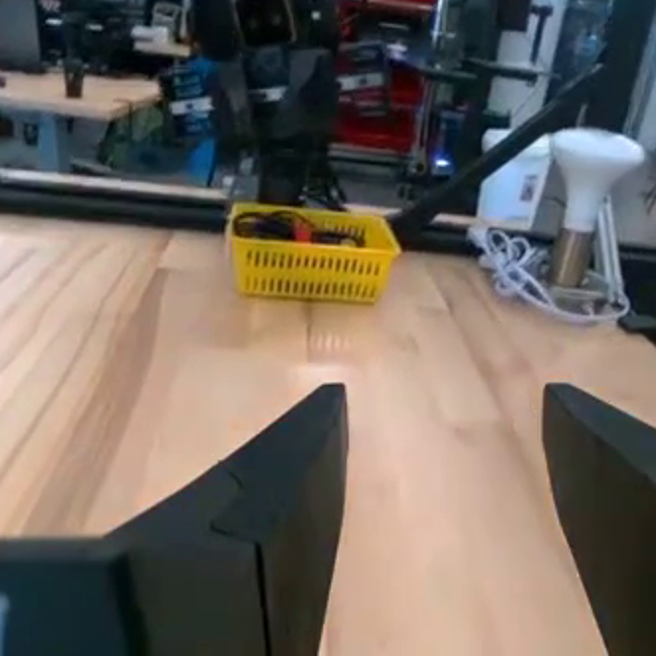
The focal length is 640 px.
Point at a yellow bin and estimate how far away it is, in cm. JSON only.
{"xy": [314, 268], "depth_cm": 57.4}
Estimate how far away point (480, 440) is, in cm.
42.5
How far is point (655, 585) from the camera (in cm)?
7.0
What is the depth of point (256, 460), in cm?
7.6
